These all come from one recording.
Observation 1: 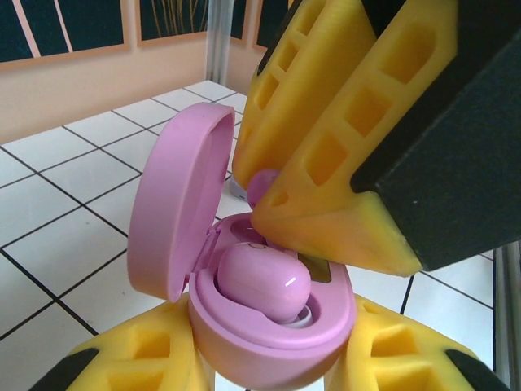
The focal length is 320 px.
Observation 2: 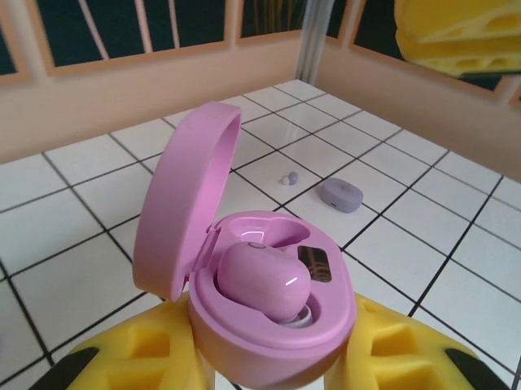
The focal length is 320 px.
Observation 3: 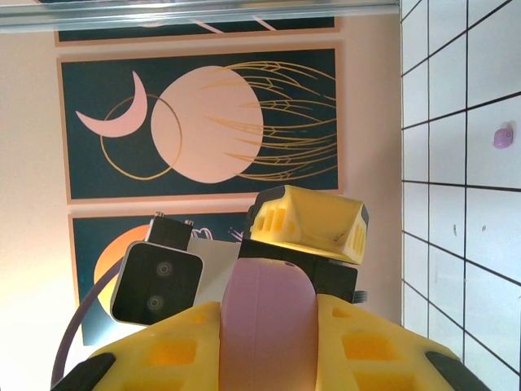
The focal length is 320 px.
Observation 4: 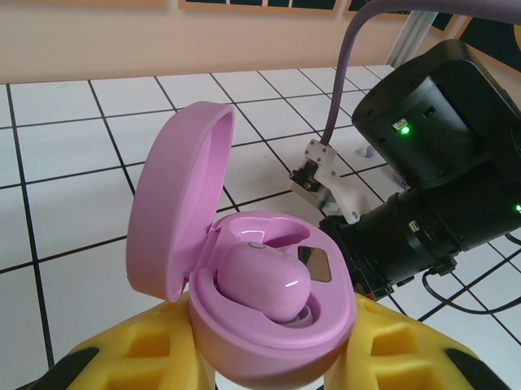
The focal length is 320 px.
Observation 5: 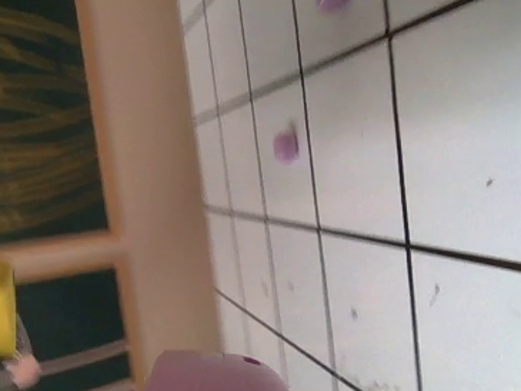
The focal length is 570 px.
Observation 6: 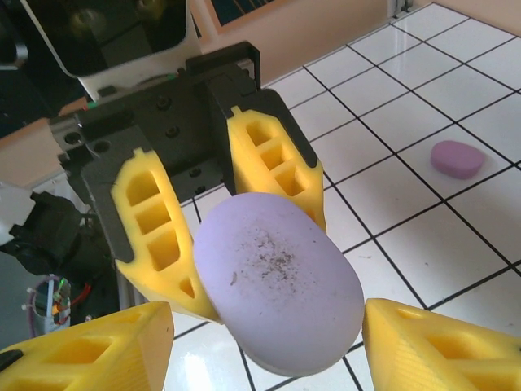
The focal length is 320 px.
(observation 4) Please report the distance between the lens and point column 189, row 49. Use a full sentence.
Looking through the camera, point column 189, row 49 is about 53.7cm away.
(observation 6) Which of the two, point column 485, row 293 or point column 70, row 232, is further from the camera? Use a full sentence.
Of point column 485, row 293 and point column 70, row 232, the one farther from the camera is point column 70, row 232.
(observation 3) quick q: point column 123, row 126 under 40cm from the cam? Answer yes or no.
No
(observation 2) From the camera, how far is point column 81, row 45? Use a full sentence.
Along the camera's viewing axis, point column 81, row 45 is 44.2cm out.
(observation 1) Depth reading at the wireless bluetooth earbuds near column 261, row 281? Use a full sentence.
Relative to the camera, the wireless bluetooth earbuds near column 261, row 281 sits at a depth of 6.6cm.
